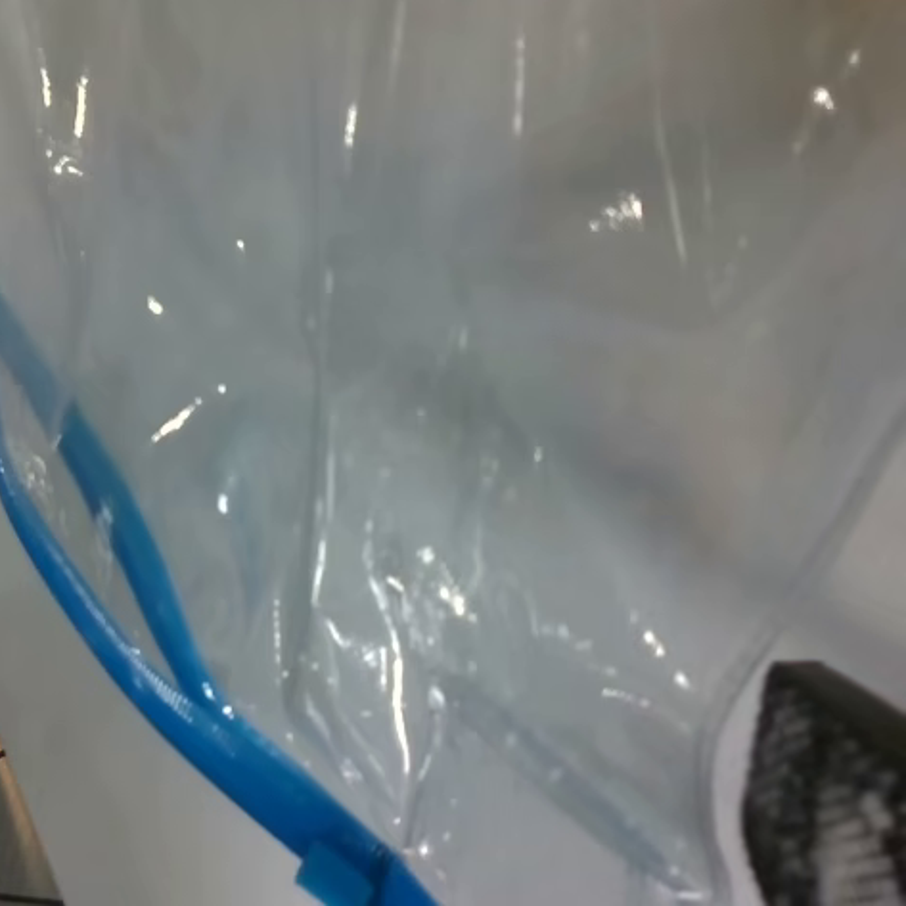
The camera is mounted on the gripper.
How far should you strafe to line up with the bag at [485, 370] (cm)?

3.2cm to the right.

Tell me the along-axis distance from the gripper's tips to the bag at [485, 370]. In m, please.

0.106m.

